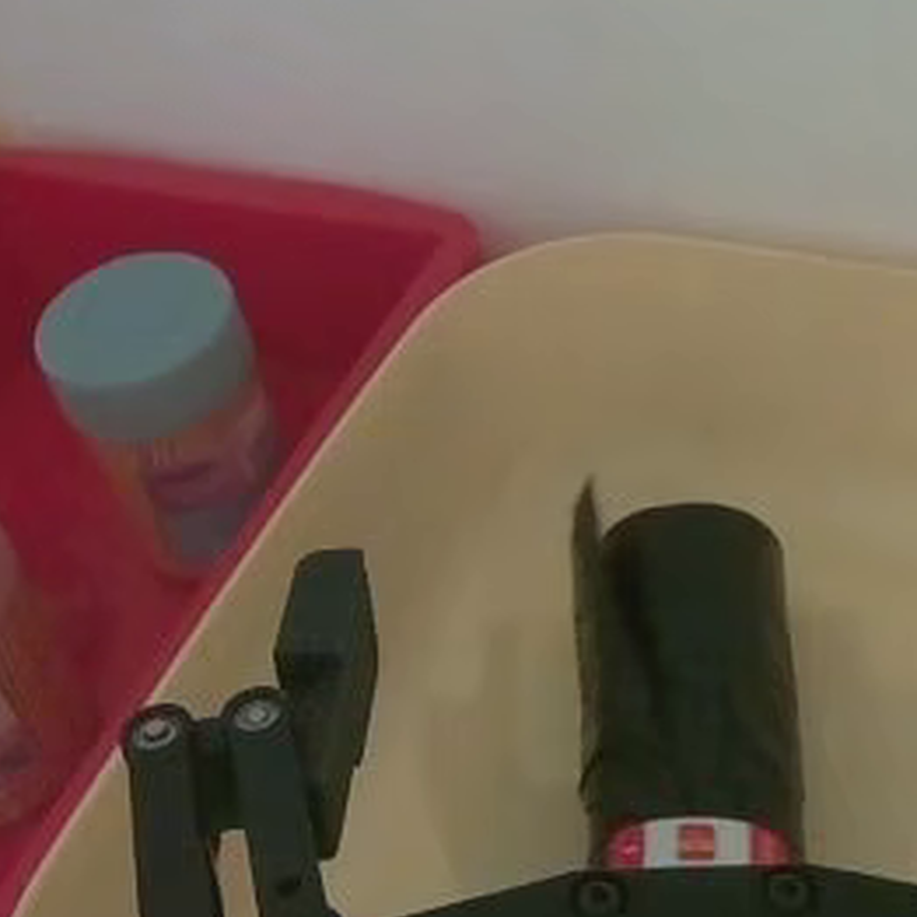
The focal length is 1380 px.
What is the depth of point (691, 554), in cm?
32.4
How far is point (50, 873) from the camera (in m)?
0.223
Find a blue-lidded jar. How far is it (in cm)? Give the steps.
Location: (148, 341)
Opposite edges: (96, 446), (253, 368)
Span in the image = √((253 - 96)² + (446 - 368)²) = 175 px
True span ≈ 4.2 cm
Distance from the camera = focal length · true span / span in the image = 1380 · 4.2 / 175 = 33.1 cm
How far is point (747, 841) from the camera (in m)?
0.273
